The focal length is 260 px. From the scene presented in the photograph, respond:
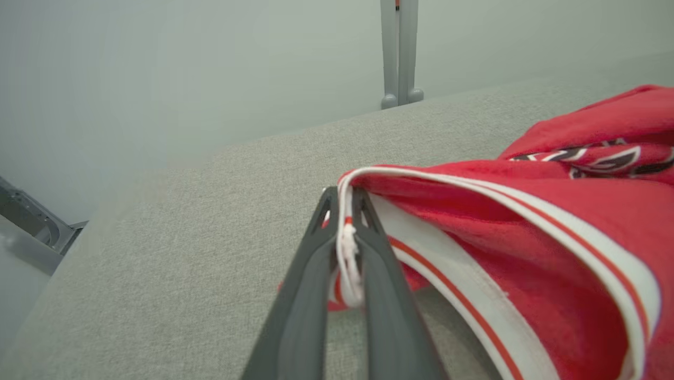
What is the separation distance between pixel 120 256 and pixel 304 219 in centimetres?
17.3

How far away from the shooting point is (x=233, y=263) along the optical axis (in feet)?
0.642

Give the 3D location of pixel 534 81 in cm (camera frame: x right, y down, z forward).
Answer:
(26.5, -14.5, 33.4)

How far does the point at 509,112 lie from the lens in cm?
27.8

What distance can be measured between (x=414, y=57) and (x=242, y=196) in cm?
52.0

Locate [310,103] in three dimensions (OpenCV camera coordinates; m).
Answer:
(-0.061, -0.203, 0.602)

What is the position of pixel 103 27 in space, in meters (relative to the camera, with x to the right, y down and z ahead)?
(-0.422, -0.293, 0.432)

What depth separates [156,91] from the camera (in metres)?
0.523

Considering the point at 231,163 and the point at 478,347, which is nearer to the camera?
the point at 478,347

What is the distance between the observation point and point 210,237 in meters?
0.218

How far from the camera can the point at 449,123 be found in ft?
0.924

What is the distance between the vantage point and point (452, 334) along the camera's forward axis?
140 mm

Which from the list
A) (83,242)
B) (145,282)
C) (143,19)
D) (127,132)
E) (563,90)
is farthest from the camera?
(127,132)

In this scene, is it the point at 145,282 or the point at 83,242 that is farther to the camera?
the point at 83,242

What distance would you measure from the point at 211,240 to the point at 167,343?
0.252 ft

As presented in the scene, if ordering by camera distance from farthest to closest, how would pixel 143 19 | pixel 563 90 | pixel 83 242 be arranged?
1. pixel 143 19
2. pixel 563 90
3. pixel 83 242

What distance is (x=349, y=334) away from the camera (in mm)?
149

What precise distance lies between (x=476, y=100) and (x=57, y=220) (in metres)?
1.041

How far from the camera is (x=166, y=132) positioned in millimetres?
585

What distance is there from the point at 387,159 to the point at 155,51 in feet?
1.686

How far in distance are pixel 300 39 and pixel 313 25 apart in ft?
0.122

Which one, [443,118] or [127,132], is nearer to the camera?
[443,118]

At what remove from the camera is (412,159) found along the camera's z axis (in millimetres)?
241
